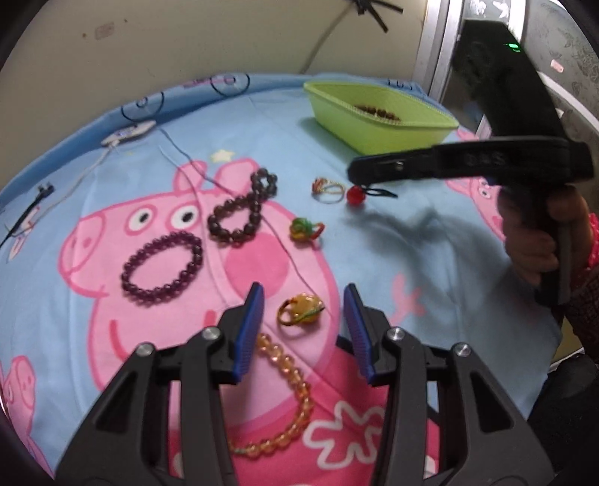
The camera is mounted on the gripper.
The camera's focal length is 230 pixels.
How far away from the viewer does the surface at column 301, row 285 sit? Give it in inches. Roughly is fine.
Maybe 5 inches.
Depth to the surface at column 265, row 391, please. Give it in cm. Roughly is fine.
Somewhere near 9 centimetres.
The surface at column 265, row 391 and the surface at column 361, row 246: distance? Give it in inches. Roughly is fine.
approx 4 inches
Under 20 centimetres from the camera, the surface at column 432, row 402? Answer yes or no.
yes
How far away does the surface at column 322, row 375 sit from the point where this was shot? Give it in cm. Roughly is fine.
That's 10 centimetres.
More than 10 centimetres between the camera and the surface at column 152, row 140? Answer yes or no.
yes
